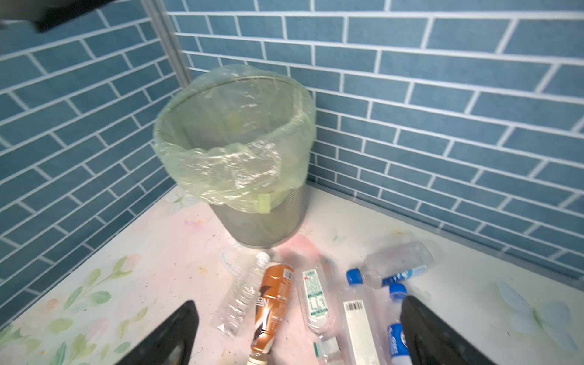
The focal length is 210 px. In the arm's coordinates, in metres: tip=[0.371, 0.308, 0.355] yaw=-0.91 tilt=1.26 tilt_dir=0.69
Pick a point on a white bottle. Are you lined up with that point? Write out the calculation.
White bottle: at (388, 266)
Where the gripper would land, going straight down: below the image
Error right in the image: about 0.154 m
Error up in the image: about 0.150 m
Image right, in the arm's axes = (cos(yaw), sin(yaw)) = (cos(-0.91), sin(-0.91)) = (0.614, -0.790)
Image up, in the arm's axes = (-sin(yaw), cos(yaw)) = (0.790, 0.614)
Move = error right * image right + error up * image up = 0.154 * (0.614, -0.790) + 0.150 * (0.790, 0.614) = (0.213, -0.030) m
Target = tip + move = (0.371, 0.308) + (0.213, -0.030) = (0.584, 0.278) m
Length of the move = sqrt(0.213^2 + (-0.030)^2) = 0.215 m
Lined up (within 0.02 m)? 0.215 >= 0.02, so no
